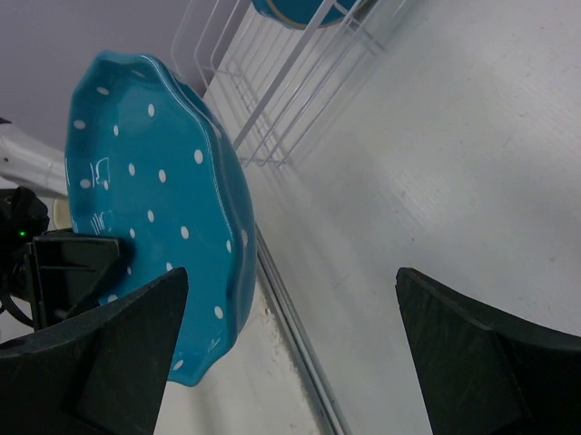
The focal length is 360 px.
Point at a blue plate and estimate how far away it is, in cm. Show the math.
Location: (156, 181)
Opposite edges: (103, 52), (216, 360)
Span in the image = √((216 - 103)² + (360 - 52)²) = 328 px
Actual span ≈ 18.8 cm
Depth = focal length × actual span / span in the image = 360 × 18.8 / 328 = 20.6 cm
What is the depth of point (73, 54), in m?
0.639
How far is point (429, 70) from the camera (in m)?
0.364
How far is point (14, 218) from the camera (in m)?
0.332
